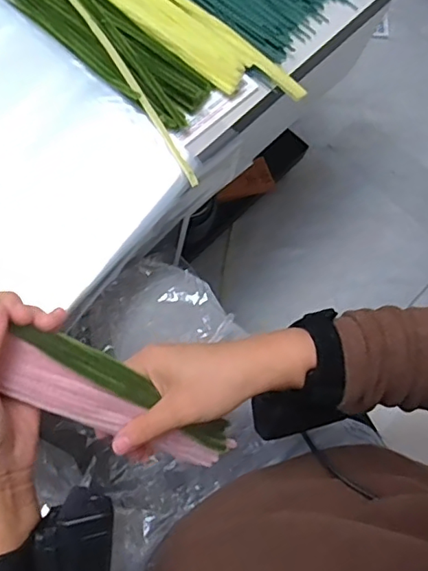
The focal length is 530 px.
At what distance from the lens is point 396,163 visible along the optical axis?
1.207m

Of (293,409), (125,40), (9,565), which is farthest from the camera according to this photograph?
(125,40)

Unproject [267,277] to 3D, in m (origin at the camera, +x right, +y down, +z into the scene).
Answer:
(0.102, -0.016, 1.078)

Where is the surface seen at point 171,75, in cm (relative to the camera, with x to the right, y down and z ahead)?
(-4.3, -20.6, 51.3)

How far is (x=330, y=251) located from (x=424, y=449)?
0.540 m

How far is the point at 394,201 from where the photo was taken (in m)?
1.179

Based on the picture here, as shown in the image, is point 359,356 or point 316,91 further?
point 316,91

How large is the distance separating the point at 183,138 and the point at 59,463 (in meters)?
0.392

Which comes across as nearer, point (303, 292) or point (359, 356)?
point (359, 356)

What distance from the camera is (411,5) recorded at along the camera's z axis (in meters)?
1.327

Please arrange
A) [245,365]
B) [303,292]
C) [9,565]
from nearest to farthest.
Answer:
[9,565] < [245,365] < [303,292]

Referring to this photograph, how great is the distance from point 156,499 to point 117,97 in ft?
1.336

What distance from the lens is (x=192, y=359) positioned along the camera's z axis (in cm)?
35.9

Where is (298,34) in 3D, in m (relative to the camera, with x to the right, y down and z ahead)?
(0.089, -0.269, 0.575)

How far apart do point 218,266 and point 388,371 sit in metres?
0.702

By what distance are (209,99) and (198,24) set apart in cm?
8.8

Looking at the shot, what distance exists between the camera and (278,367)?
0.362 metres

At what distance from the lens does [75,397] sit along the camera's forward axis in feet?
1.085

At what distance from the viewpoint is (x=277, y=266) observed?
3.562 ft

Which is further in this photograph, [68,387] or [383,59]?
[383,59]

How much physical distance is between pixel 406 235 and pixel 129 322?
0.816 meters

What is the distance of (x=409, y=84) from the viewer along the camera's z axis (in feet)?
4.174

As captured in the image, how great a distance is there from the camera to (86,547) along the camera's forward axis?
31.2cm
